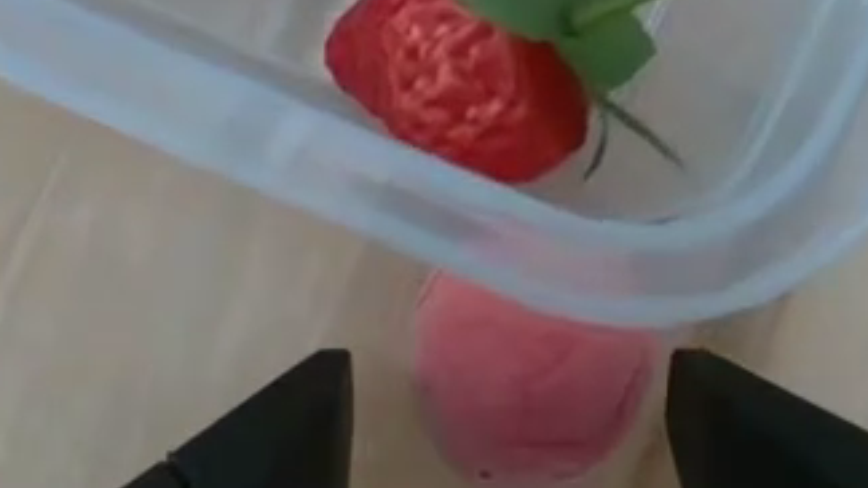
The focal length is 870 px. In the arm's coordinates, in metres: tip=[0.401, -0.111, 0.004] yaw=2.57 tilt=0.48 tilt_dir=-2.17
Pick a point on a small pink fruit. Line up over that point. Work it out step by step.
Small pink fruit: at (526, 384)
Spot straight below the gripper: (518, 396)
Offset right in the image ≈ -0.001 m
Offset up in the image ≈ 0.002 m
Image right, in the arm's axes = (cos(yaw), sin(yaw)) = (cos(2.57), sin(2.57)) = (-0.841, 0.541)
Image up, in the arm's axes = (-sin(yaw), cos(yaw)) = (-0.541, -0.841)
Move = offset right × image right + offset up × image up = -0.001 × (-0.841, 0.541) + 0.002 × (-0.541, -0.841) = (0.000, -0.002) m
Goal = tip + move = (0.401, -0.111) + (0.000, -0.002) = (0.401, -0.113) m
Length of the move = √(0.000² + (-0.002)²) = 0.002 m
Lined up already (within 0.02 m)? 0.002 < 0.02, so yes
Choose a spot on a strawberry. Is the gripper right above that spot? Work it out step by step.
Strawberry: at (467, 54)
Spot straight below the gripper: (518, 396)
Offset right in the image ≈ -0.007 m
Offset up in the image ≈ 0.037 m
Image right, in the arm's axes = (cos(yaw), sin(yaw)) = (cos(2.57), sin(2.57)) = (-0.841, 0.541)
Image up, in the arm's axes = (-sin(yaw), cos(yaw)) = (-0.541, -0.841)
Move = offset right × image right + offset up × image up = -0.007 × (-0.841, 0.541) + 0.037 × (-0.541, -0.841) = (-0.014, -0.035) m
Goal = tip + move = (0.401, -0.111) + (-0.014, -0.035) = (0.387, -0.146) m
Length of the move = √((-0.014)² + (-0.035)²) = 0.038 m
Lined up (within 0.02 m)? 0.038 ≥ 0.02, so no
